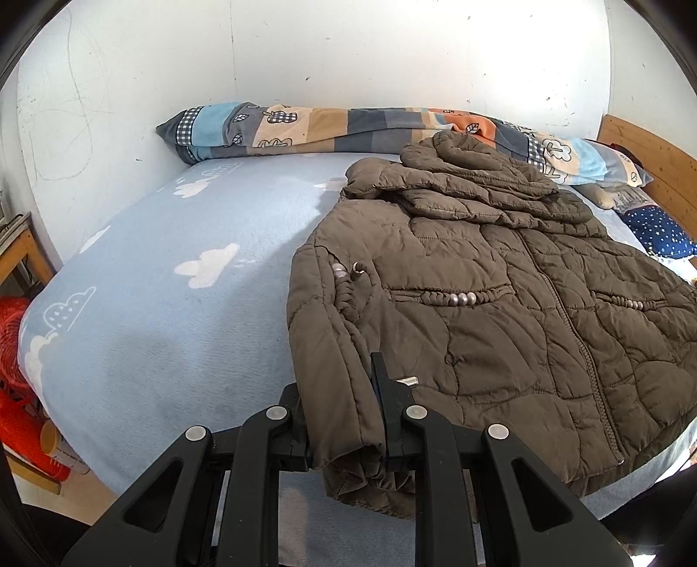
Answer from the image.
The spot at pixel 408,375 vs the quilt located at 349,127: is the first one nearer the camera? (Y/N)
Y

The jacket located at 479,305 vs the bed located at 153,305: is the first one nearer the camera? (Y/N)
Y

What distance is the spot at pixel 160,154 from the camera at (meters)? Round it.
About 0.63 m

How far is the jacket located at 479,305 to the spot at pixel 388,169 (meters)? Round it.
About 0.24 m

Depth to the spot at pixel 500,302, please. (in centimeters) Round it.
About 21 cm

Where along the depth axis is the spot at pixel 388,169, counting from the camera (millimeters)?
About 353 mm

